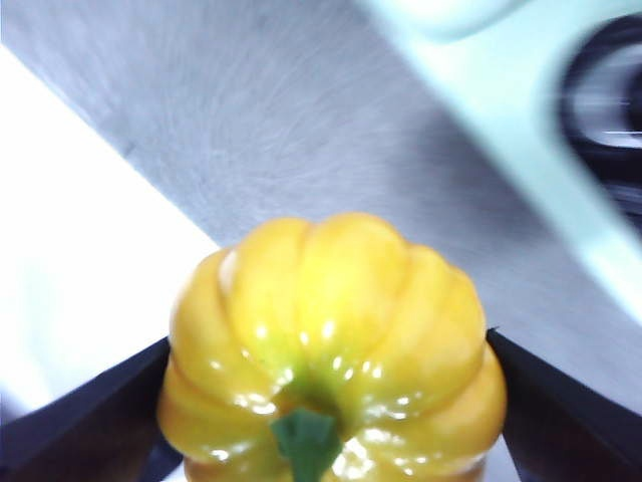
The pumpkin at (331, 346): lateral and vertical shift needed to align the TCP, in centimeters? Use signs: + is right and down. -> [-0.1, -2.1]
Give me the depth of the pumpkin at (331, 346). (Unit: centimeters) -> 8.8
